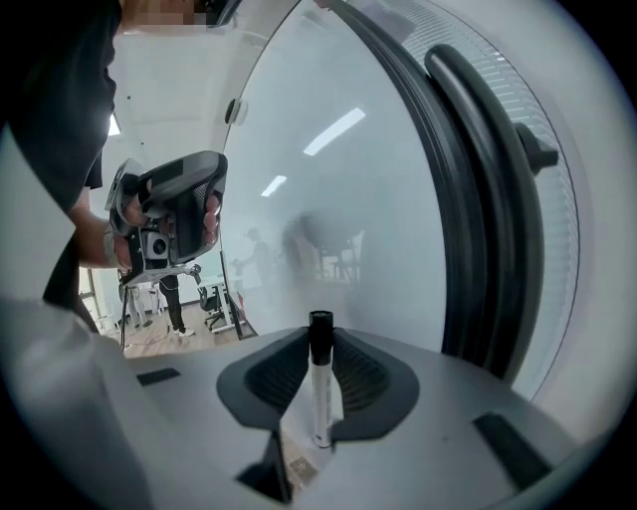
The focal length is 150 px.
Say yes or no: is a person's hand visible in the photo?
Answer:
Yes
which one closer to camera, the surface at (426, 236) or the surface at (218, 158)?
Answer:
surface at (426, 236)
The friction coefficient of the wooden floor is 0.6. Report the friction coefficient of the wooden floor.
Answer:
0.6
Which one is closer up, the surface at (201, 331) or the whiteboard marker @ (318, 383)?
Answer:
whiteboard marker @ (318, 383)
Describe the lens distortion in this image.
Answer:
Strong fisheye distortion
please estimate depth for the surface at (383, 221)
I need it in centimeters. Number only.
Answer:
9.3
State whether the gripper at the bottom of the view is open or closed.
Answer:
Closed around an object
